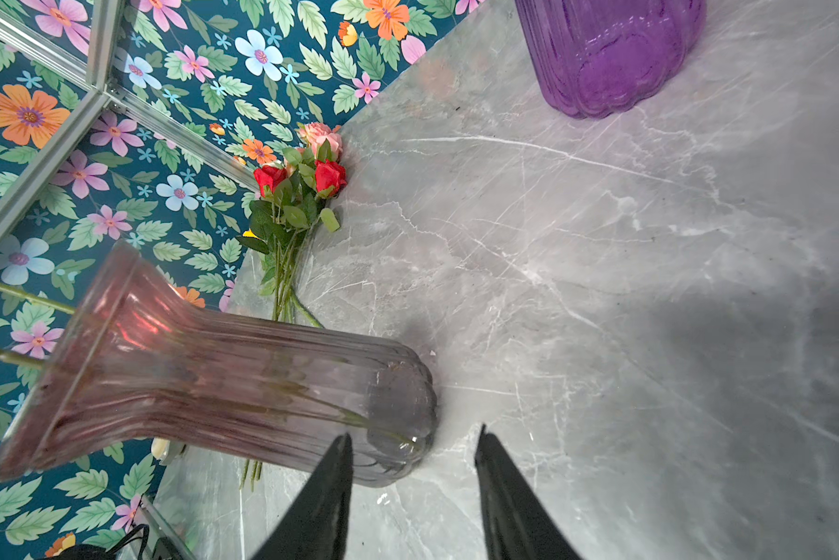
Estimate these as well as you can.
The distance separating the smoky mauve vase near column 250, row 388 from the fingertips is 4.4 inches.
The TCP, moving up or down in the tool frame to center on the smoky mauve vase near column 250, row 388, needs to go 1.6 inches down.
